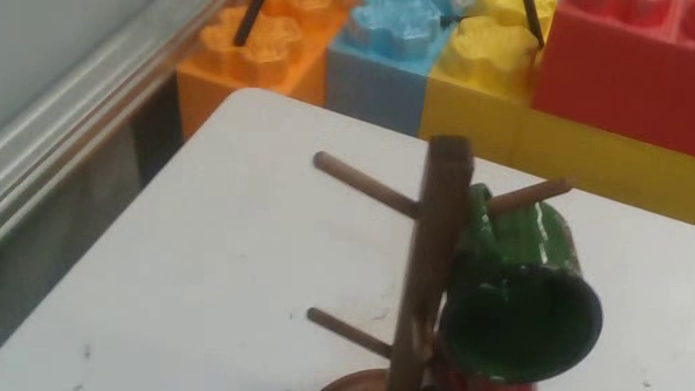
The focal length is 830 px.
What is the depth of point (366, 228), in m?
0.805
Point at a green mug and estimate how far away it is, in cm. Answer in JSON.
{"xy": [522, 316], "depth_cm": 50.3}
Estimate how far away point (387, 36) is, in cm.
115.6
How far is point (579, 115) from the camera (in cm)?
112.6
